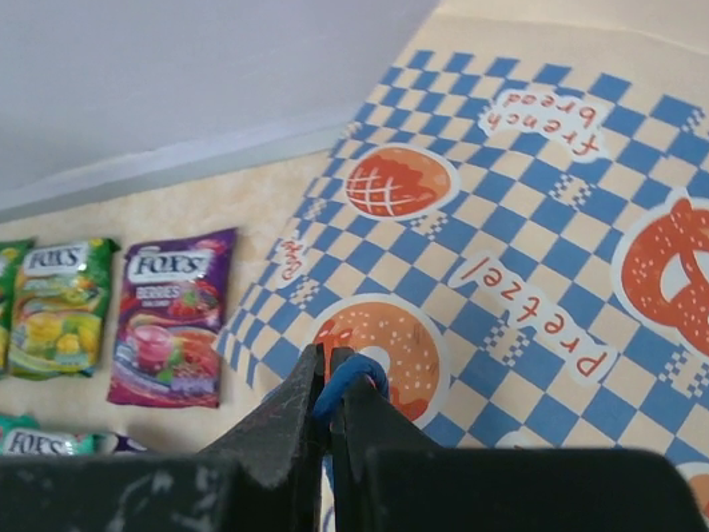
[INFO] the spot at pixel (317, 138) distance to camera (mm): 485
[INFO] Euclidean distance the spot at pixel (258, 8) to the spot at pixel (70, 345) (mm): 371
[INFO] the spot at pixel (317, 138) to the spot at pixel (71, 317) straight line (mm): 310
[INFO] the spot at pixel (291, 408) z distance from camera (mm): 93
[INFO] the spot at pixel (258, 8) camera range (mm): 365
